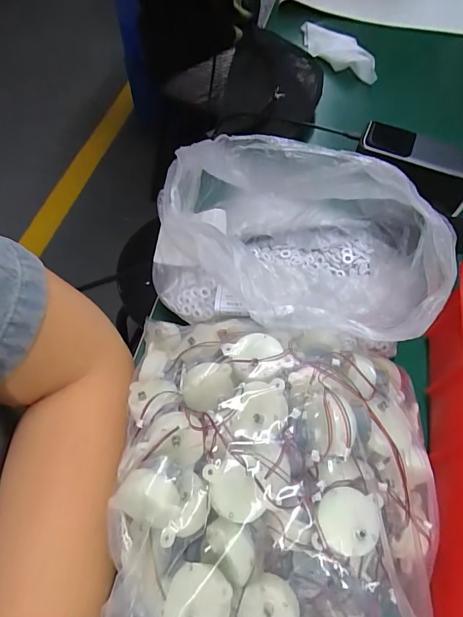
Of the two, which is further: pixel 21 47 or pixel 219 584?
pixel 21 47

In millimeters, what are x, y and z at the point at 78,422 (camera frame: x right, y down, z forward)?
(-103, 77, 259)

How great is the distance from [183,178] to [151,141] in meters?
1.11

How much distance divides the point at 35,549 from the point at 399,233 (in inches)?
13.47

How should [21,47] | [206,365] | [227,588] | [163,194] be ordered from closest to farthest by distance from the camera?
[227,588], [206,365], [163,194], [21,47]

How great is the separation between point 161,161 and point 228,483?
130.6cm

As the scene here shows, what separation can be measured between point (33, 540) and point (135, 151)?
1.28m

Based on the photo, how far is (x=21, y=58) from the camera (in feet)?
3.59

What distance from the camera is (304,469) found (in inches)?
8.74

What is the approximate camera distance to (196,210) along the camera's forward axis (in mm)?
342

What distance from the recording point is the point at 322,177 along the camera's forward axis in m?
0.22

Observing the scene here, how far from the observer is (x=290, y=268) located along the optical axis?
1.058 ft

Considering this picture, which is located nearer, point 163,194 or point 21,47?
point 163,194

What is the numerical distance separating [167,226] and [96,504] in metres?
0.21

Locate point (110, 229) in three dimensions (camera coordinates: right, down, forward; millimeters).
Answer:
(-464, -303, 1437)

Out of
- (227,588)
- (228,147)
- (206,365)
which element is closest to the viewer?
(227,588)

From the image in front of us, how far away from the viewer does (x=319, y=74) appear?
537mm

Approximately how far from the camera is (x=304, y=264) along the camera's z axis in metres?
0.33

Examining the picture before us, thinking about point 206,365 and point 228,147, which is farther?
point 206,365

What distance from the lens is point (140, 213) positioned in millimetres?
1406

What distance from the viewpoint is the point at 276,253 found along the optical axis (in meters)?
0.34

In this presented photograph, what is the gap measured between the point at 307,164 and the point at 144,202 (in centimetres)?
127.6

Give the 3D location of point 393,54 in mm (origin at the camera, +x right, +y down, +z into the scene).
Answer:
(242, -380, 552)
